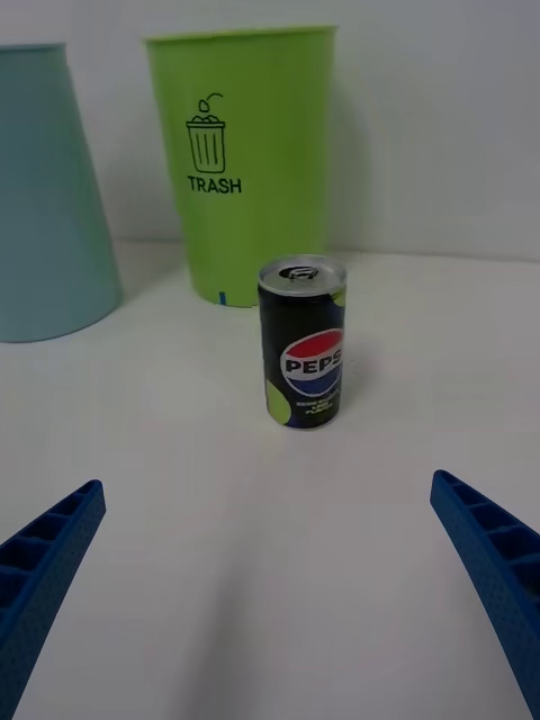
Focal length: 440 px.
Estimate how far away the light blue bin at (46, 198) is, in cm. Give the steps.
True span ≈ 23.3 cm
Edges: (61, 44), (61, 335)
Span in the image = 335 - 44 = 291 px
Depth = focal length · true span / span in the image = 440 · 23.3 / 291 = 35.2 cm
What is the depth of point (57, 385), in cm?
35.3
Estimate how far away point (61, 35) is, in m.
0.48
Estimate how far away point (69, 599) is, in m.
0.21
